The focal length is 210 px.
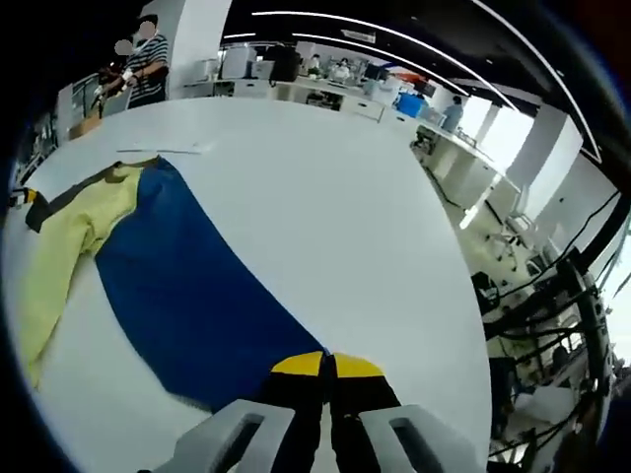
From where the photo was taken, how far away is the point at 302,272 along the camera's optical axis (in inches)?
7.15

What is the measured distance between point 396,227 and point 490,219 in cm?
347.3

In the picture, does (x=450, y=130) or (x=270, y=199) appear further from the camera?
(x=450, y=130)

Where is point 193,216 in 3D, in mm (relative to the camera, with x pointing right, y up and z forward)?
(-135, 41, 183)

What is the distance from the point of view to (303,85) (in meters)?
1.635

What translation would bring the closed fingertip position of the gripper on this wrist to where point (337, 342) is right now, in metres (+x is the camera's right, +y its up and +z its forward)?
(-0.001, -0.010, 0.020)

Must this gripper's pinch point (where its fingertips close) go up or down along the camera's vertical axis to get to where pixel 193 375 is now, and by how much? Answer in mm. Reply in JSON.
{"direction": "down", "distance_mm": 22}

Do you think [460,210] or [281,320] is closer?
[281,320]

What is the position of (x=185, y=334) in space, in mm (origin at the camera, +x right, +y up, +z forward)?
(-94, -54, 112)

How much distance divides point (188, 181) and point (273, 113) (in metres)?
0.432

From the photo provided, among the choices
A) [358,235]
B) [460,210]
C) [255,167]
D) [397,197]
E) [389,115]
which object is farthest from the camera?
[460,210]

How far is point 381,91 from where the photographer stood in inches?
60.66

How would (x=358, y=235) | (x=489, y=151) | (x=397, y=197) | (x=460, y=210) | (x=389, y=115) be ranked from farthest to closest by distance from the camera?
(x=489, y=151) → (x=460, y=210) → (x=389, y=115) → (x=397, y=197) → (x=358, y=235)

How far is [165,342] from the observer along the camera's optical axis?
0.103 m

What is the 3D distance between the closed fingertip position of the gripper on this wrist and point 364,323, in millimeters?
42

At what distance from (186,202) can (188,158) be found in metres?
0.145

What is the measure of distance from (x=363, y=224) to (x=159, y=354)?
0.242m

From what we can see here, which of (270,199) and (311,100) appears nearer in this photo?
(270,199)

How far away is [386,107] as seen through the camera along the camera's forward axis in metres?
1.583

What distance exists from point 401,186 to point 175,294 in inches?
14.62

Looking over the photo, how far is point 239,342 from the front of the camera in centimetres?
12.1

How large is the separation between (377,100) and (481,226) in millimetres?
2093

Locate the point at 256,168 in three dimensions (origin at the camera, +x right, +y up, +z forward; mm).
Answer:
(-100, 130, 279)

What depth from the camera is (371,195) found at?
0.296 m

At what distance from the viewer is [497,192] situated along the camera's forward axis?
1.999 meters

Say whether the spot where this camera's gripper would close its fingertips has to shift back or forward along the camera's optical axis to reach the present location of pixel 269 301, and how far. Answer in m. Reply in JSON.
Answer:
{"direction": "forward", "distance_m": 0.024}

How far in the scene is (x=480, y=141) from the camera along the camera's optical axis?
3211mm
